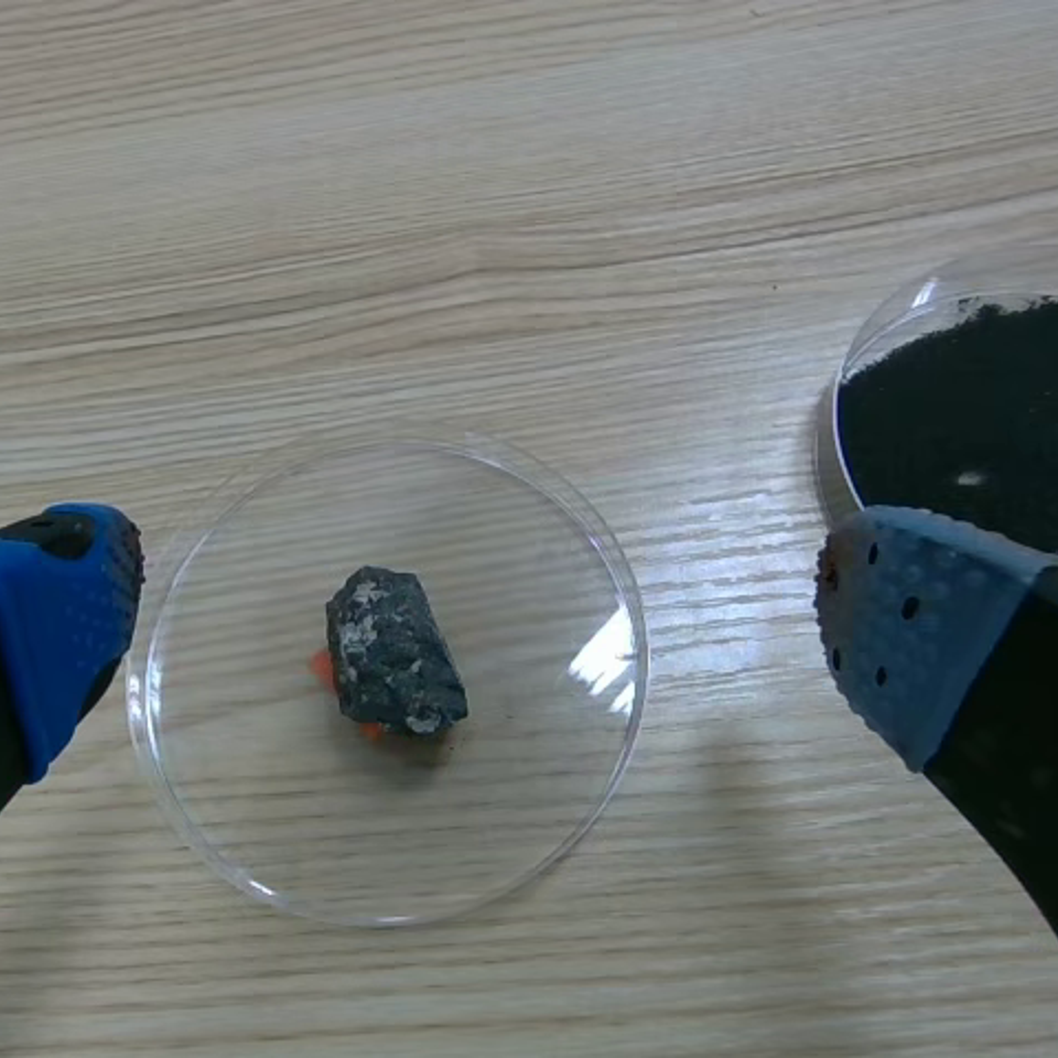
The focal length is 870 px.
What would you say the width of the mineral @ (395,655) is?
around 0.020 metres
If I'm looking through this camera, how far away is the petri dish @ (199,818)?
around 0.151 metres
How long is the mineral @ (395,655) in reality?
around 0.030 metres
